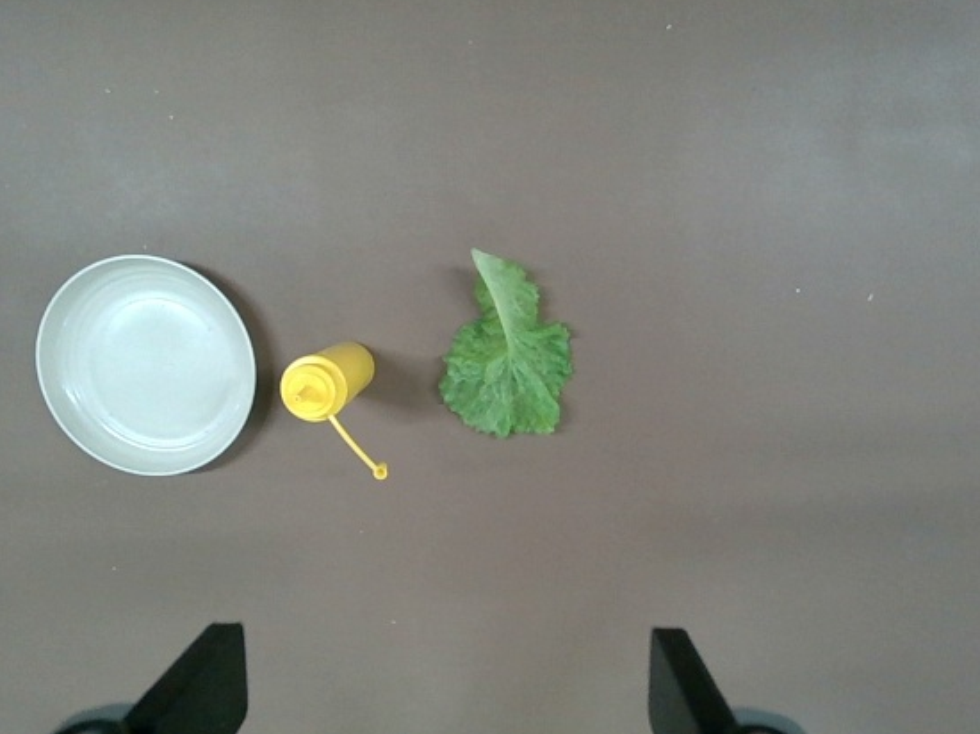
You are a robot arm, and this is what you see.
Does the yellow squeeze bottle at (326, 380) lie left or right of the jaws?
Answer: left
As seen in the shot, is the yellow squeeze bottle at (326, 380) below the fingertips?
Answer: no
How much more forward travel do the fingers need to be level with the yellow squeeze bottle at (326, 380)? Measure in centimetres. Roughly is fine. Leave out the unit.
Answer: 33
